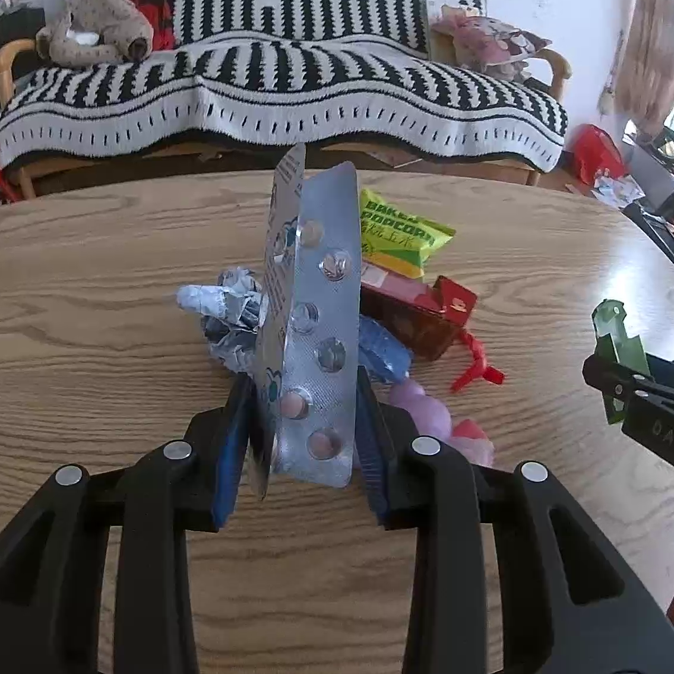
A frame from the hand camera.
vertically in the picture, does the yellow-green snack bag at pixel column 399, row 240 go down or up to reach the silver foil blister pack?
Down.

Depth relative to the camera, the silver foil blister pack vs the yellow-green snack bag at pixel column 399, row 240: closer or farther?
Closer.

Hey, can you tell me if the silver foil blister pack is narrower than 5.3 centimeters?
Yes.

